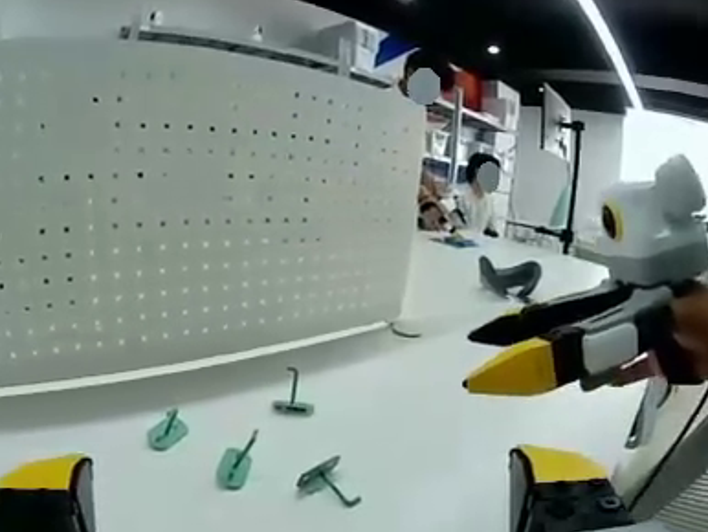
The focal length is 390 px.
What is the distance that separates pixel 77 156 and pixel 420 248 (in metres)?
1.205

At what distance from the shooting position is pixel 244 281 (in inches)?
17.80

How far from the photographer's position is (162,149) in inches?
13.68

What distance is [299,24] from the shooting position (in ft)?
9.523

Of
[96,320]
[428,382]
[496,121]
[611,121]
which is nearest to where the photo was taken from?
[96,320]

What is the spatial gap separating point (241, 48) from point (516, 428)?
8.518ft

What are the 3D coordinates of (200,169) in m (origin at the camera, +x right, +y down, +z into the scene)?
(-0.160, -0.104, 0.381)

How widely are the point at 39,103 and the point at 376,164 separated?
43.6 centimetres

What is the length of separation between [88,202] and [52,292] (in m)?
0.100

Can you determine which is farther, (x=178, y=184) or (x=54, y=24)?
(x=54, y=24)

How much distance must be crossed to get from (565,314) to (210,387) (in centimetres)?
36.1

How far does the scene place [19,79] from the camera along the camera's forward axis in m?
0.227

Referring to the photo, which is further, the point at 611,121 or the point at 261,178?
the point at 611,121

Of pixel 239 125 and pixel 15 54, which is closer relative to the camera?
pixel 15 54

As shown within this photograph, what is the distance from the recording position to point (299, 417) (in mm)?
375

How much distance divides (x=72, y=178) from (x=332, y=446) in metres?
0.360

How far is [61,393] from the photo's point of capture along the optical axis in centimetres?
31.4

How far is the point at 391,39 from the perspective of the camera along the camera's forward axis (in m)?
3.577

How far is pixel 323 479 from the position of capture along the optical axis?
28.6cm

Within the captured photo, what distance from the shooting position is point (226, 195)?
0.409 m

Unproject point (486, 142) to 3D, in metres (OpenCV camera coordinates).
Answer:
(1.741, -1.571, 4.614)

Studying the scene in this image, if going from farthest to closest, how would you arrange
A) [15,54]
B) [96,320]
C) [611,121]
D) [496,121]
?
[611,121] → [496,121] → [96,320] → [15,54]

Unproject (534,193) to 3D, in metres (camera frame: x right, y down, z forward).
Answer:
(2.597, -1.023, 5.049)
